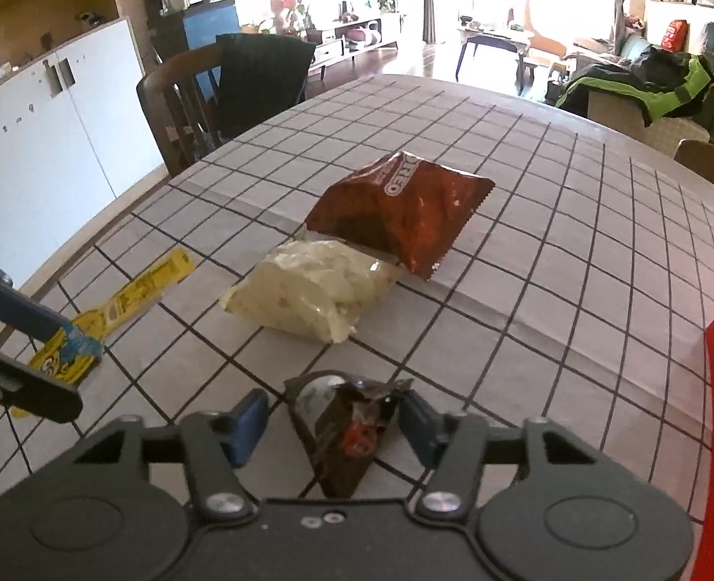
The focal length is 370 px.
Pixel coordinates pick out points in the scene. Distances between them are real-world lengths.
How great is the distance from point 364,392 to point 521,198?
23.4 centimetres

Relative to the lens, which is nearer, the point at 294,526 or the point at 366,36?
the point at 294,526

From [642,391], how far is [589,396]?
42 millimetres

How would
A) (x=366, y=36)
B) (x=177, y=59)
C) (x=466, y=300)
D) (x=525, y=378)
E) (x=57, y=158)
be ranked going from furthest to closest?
1. (x=366, y=36)
2. (x=57, y=158)
3. (x=177, y=59)
4. (x=466, y=300)
5. (x=525, y=378)

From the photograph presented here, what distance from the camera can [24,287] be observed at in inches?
49.04

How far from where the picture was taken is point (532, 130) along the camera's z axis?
1.229ft

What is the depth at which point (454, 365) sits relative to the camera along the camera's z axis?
0.600 feet

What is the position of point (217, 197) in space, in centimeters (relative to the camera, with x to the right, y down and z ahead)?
(-12.1, -8.3, 30.0)

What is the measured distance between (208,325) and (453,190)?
6.44 inches

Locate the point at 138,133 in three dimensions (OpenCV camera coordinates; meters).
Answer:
(-1.137, -0.857, 1.573)

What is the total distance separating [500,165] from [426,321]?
0.664 ft

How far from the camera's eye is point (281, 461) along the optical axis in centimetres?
15.2

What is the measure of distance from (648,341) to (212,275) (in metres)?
0.296

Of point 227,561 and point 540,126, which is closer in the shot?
point 227,561

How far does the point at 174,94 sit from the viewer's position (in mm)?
807

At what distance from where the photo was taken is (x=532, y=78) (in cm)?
293.2

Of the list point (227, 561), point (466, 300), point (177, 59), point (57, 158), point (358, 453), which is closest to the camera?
point (227, 561)

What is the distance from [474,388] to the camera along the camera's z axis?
17.4cm

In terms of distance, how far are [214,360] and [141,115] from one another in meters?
1.960

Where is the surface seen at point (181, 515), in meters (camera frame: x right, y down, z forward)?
(-0.028, 0.036, 0.047)

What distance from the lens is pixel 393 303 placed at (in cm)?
21.2

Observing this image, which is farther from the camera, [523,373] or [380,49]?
[380,49]

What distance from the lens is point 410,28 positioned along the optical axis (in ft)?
11.832
